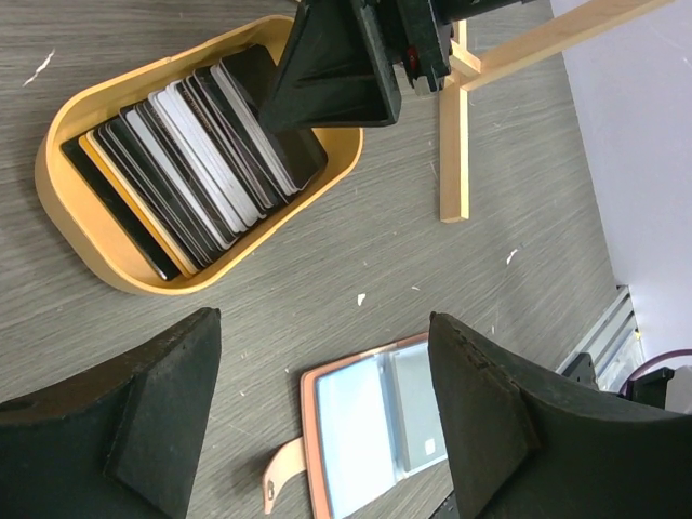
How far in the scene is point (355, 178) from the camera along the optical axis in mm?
361

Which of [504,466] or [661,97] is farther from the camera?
[661,97]

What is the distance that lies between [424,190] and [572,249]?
0.307 meters

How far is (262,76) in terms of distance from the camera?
28.5 cm

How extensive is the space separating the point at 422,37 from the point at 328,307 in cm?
19.1

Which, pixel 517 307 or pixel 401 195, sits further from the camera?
pixel 517 307

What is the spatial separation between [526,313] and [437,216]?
0.177m

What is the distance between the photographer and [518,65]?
397 millimetres

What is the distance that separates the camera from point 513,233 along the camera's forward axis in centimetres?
51.8

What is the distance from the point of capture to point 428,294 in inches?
16.05

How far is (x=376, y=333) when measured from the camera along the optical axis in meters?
0.359

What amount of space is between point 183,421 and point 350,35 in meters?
0.171

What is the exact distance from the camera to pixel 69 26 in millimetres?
233

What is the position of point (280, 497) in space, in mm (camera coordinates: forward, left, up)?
(288, 41, -149)

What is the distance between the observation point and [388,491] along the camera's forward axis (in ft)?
1.153

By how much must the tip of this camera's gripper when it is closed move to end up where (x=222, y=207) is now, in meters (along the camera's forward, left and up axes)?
(0.108, 0.061, 0.048)

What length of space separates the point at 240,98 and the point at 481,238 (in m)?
0.294

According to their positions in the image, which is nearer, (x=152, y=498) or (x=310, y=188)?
(x=152, y=498)

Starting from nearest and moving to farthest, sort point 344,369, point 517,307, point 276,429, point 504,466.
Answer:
point 504,466 → point 276,429 → point 344,369 → point 517,307

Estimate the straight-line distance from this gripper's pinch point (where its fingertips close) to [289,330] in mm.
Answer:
162

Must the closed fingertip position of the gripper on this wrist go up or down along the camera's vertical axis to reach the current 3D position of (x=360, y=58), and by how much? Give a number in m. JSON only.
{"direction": "up", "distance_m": 0.109}

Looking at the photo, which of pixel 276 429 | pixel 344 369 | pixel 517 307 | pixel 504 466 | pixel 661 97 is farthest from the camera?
pixel 661 97

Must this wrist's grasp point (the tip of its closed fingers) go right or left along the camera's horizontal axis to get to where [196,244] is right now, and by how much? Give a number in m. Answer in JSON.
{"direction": "left", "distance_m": 0.072}

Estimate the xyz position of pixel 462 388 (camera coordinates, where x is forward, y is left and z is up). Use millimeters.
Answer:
(110, -27, -30)

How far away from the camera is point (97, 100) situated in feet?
0.679

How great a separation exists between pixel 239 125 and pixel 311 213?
84 mm

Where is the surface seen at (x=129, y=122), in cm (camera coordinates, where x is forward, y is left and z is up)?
(22.6, 10.7, 6.7)
